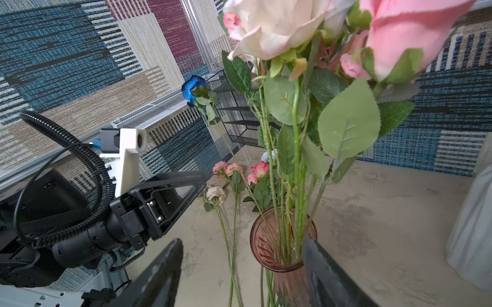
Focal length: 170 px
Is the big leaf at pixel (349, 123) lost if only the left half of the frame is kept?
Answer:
yes
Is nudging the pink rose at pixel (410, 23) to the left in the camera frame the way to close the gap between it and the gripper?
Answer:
yes
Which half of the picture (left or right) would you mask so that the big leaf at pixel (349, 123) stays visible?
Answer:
left
